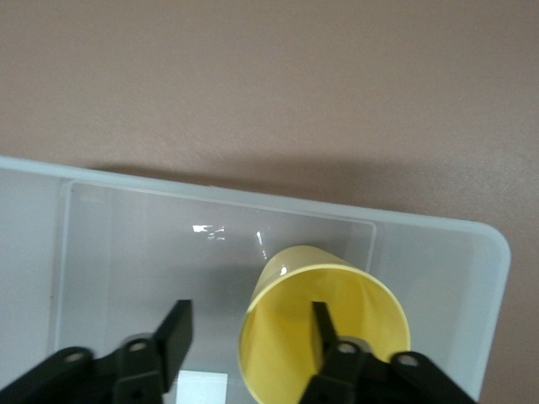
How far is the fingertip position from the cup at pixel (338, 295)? 7.3 cm.
